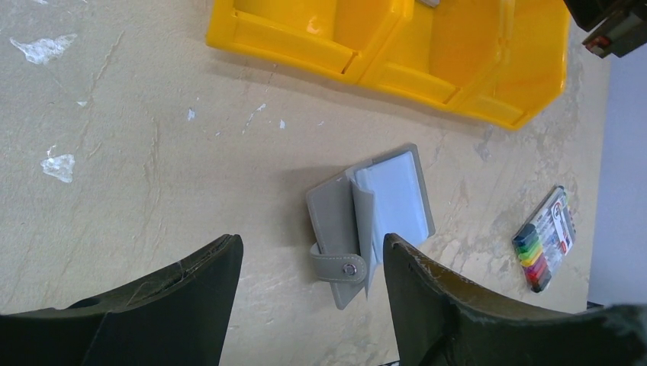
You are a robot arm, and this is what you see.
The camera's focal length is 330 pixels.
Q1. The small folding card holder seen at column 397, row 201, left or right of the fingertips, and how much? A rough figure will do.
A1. For the small folding card holder seen at column 397, row 201: 76 millimetres to the right.

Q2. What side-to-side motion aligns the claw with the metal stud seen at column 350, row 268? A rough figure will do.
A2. 24 millimetres to the right.

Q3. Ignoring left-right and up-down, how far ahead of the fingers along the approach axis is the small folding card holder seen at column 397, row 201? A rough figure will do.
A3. Around 125 millimetres forward.

